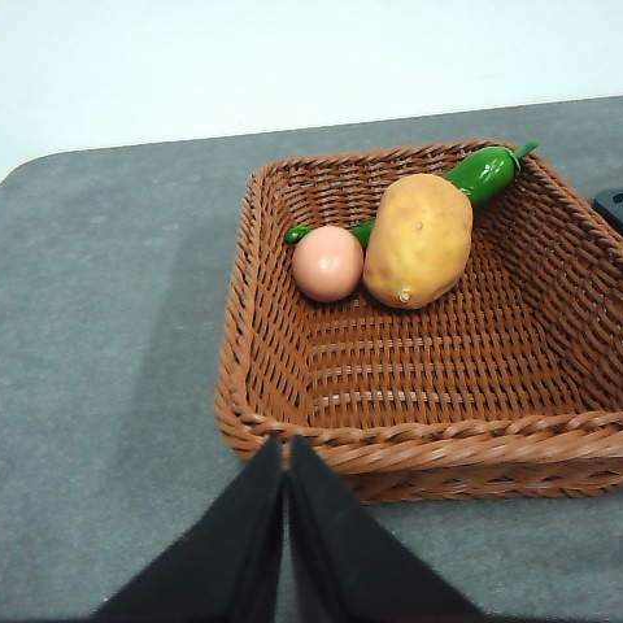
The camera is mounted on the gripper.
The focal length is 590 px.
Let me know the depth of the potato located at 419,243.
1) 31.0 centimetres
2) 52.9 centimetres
1
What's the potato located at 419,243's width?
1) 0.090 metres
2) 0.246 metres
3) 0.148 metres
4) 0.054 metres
4
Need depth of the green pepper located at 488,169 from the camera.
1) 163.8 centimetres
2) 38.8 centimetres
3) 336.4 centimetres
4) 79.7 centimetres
2
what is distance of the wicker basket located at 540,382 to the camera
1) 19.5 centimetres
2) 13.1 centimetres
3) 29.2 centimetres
3
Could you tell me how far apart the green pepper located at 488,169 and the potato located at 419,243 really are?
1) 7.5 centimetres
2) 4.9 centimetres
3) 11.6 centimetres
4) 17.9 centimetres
3
